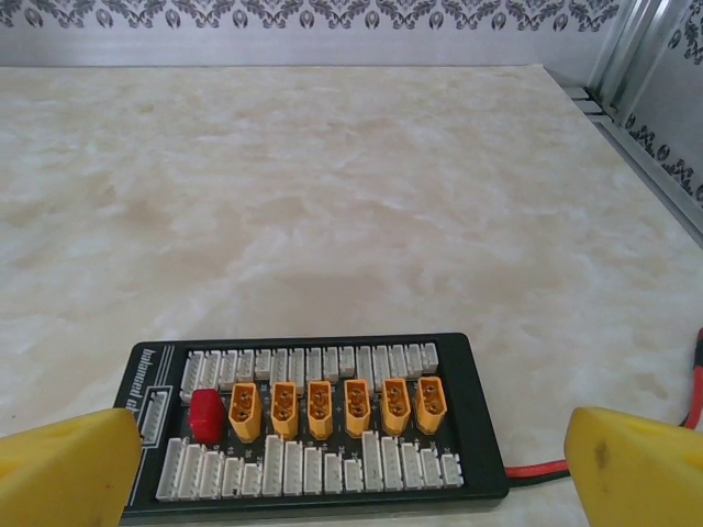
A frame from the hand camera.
Q1. Report the depth value at point (69, 261). No need to be exact.
A1. Around 24 centimetres

Q2. What is the depth value of point (200, 360)? No need to be exact.
A2. Around 18 centimetres

Q3. What's the distance from my viewpoint to point (70, 139)? No need to be exact.
A3. Around 32 centimetres

Q4. Depth estimate for point (278, 221), please. No need to be exact.
A4. Around 26 centimetres

Q5. How far away from the viewer does point (379, 288) sit? No need to be exact.
A5. Around 23 centimetres

Q6. distance from camera to point (654, 312)? No need to be exact.
A6. Around 22 centimetres

Q7. Distance of point (603, 312) from the lens? No need to be exact.
A7. Around 22 centimetres

